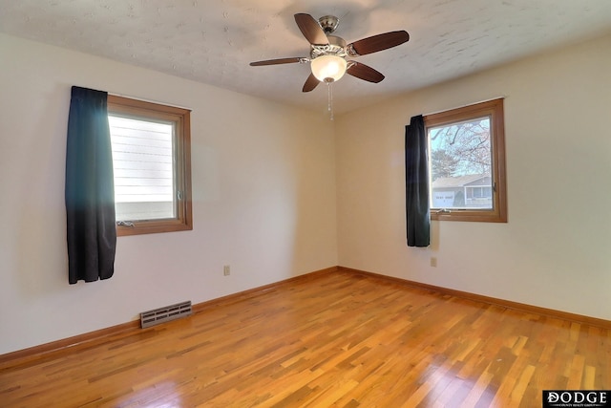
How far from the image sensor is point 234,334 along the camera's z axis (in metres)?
2.56

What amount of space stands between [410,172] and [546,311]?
1934mm

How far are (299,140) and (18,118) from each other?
289 cm

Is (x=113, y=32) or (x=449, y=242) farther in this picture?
(x=449, y=242)

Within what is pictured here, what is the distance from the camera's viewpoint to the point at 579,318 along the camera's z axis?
2.60 metres

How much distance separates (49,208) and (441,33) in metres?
3.43

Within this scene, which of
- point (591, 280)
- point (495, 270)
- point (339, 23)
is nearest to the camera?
point (339, 23)

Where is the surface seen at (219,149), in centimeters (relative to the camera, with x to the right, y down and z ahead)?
(-99, -62, 333)

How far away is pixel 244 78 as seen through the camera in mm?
3082

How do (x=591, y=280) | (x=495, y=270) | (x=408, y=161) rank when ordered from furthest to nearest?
(x=408, y=161) > (x=495, y=270) > (x=591, y=280)

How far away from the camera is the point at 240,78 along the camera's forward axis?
10.1ft

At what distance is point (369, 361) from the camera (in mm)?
2074

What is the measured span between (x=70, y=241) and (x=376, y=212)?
3.44 m

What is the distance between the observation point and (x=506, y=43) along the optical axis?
2473 millimetres

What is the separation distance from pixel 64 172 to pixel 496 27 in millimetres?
3625

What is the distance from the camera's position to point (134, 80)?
9.00ft

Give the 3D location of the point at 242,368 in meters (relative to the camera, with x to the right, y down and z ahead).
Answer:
(-0.45, 1.16, 2.05)

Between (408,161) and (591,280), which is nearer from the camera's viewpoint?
(591,280)

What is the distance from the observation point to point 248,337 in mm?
2498

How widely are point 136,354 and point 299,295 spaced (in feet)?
5.81

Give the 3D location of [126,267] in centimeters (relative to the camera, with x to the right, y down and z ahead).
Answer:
(-166, 58, 270)

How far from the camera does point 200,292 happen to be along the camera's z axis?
318 centimetres
